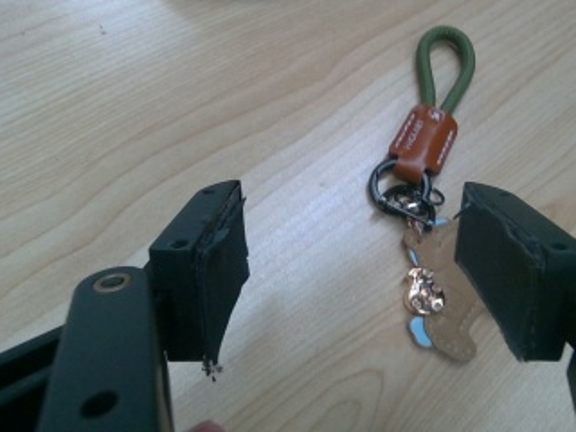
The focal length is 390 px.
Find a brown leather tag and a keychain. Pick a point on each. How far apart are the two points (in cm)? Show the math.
Brown leather tag: at (422, 144), depth ≈ 17.9 cm
Keychain: at (443, 301), depth ≈ 16.1 cm
Difference in the image plane ≈ 6.8 cm
Depth difference = 17.9 − 16.1 = 1.8 cm
Total distance = √(difference in the image plane² + depth difference²) = √(6.8² + 1.8²) = 7.0 cm
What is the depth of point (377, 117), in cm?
19.7
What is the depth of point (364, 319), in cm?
15.6
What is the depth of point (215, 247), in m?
0.082
